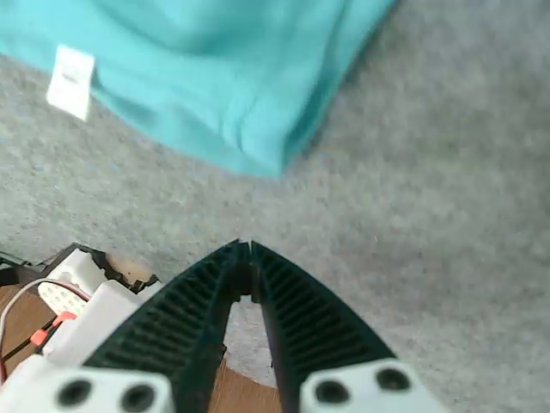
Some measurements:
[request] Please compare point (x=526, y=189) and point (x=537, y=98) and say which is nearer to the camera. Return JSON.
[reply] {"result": "point (x=537, y=98)"}
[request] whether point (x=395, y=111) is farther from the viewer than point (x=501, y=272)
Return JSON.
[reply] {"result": false}
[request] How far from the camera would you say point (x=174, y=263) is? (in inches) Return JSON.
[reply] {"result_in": 9}
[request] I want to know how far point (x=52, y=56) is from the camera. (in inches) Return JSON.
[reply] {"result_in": 6}
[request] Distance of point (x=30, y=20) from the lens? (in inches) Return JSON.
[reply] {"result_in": 6}
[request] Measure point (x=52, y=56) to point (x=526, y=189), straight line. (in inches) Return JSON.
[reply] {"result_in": 7}
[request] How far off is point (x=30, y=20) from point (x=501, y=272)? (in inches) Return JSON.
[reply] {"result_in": 8}
